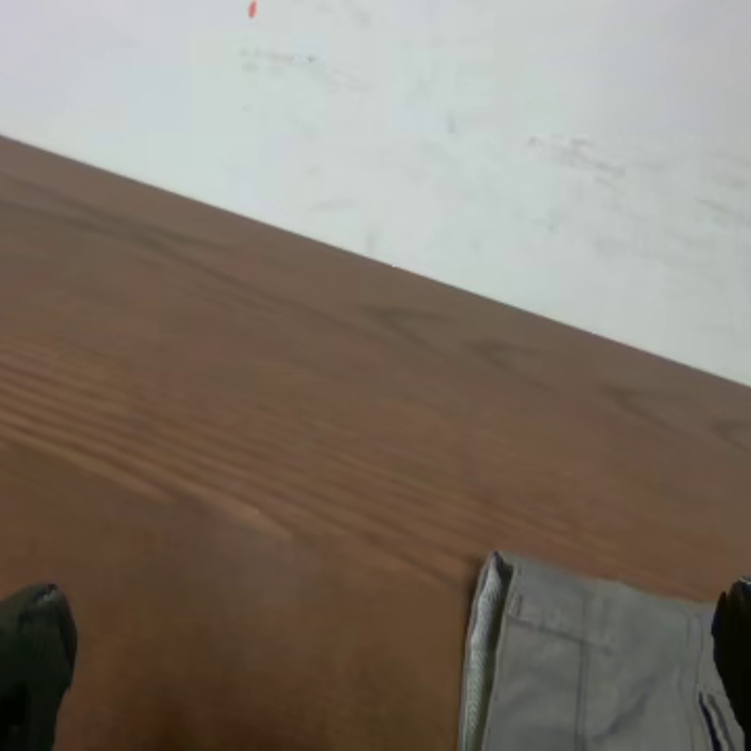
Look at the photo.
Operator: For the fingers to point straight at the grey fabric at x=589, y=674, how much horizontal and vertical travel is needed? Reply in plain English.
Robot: I'd say 8.7 cm to the right and 18.1 cm down.
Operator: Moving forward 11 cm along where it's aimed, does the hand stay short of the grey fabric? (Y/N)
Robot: Y.
